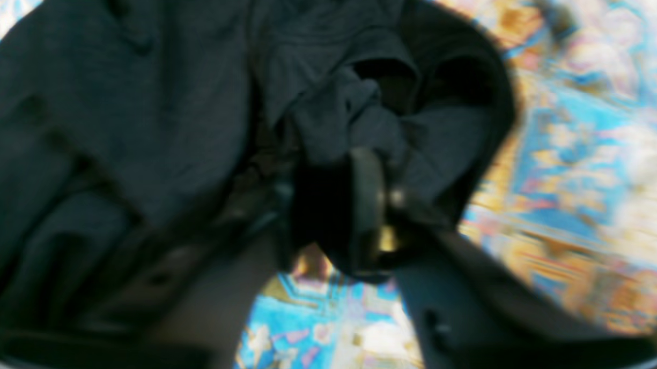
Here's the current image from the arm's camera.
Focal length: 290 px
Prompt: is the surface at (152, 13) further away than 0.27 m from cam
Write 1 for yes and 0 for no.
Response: 0

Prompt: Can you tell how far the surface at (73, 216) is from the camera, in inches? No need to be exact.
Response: around 5 in

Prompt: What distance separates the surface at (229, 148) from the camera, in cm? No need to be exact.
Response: around 13 cm

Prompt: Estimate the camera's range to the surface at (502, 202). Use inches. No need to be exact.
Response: around 8 in

